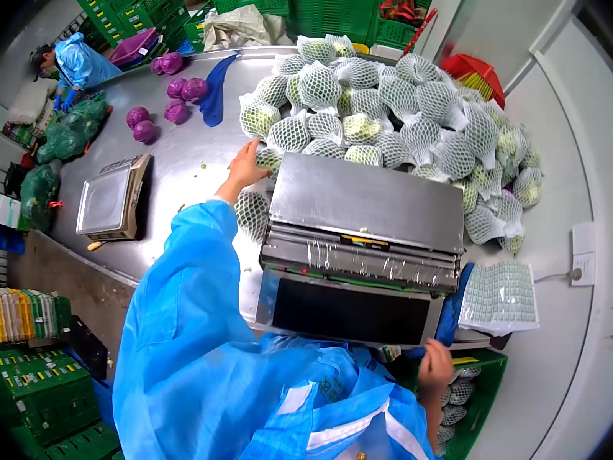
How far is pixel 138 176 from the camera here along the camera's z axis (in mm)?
680

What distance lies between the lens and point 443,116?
515 mm

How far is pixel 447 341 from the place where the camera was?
1.869ft

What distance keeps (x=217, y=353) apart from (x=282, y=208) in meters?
0.388

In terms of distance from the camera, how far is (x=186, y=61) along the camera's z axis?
0.827m

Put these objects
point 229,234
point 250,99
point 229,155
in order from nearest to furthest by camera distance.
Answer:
point 229,234 < point 250,99 < point 229,155

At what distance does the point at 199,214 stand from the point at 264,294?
0.899ft

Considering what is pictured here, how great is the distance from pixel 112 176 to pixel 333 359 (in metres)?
0.929

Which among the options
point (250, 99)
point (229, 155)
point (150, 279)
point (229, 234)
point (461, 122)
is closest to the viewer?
point (150, 279)

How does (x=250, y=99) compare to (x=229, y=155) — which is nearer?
(x=250, y=99)

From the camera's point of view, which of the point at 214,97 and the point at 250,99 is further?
the point at 214,97

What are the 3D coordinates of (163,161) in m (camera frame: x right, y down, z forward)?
(-0.550, -0.266, 0.756)

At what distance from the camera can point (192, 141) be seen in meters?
0.781

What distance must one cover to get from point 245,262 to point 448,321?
639 mm

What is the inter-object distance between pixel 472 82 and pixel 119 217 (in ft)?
4.676

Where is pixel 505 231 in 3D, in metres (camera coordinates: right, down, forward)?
(0.613, 0.003, 0.532)

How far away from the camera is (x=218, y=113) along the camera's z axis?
0.764 m

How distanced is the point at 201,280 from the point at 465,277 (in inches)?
29.25

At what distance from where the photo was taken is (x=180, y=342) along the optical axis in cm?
18.9

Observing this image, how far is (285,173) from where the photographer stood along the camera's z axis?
554mm

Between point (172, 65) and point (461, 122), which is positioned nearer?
point (461, 122)

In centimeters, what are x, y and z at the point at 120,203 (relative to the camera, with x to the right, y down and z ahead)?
(-63.0, -9.2, 60.9)

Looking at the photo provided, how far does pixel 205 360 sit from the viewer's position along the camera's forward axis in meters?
0.174
